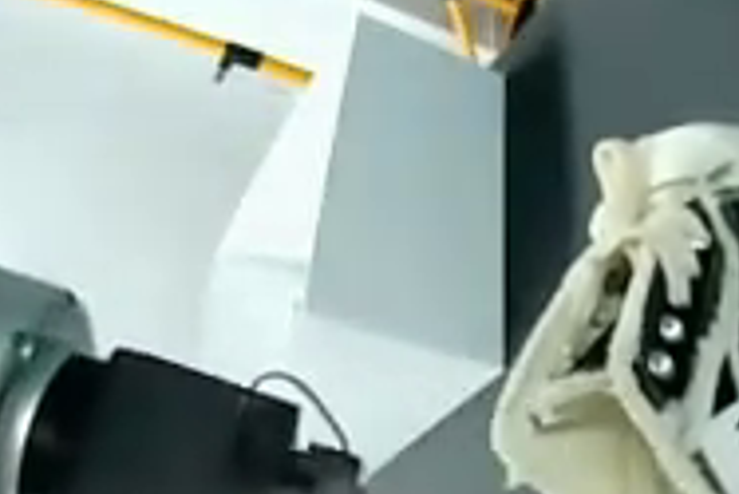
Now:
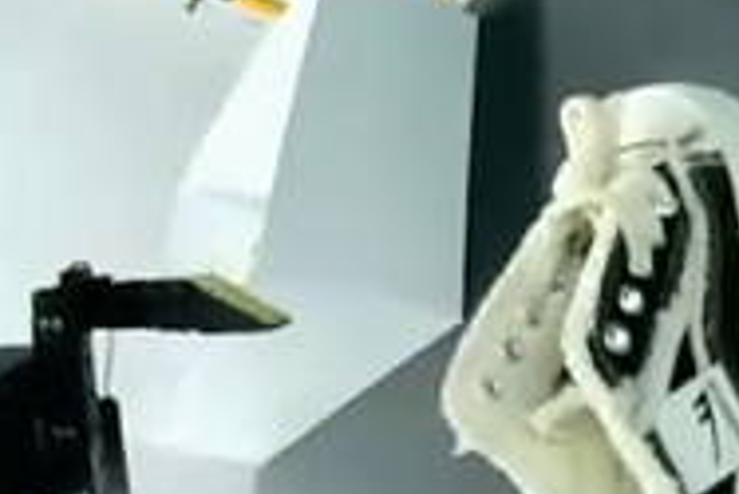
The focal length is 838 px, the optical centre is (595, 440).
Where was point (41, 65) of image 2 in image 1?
[73, 138]
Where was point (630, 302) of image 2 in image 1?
[671, 330]
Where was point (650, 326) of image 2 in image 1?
[691, 352]
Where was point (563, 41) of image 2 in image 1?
[587, 95]
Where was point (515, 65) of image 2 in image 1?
[543, 121]
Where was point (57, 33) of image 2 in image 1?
[87, 107]
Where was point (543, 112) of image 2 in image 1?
[573, 163]
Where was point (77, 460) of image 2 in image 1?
moved
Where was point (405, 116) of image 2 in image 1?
[439, 174]
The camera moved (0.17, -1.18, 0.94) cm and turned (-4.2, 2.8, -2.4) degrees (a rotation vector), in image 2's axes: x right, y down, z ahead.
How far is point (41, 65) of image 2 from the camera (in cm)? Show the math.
Same point in image 1: (73, 138)
Lens distortion: too large to triangulate
Estimated depth: about 140.3 cm
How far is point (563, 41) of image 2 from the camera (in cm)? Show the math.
Same point in image 1: (587, 95)
Lens distortion: too large to triangulate
Estimated depth: about 51.0 cm
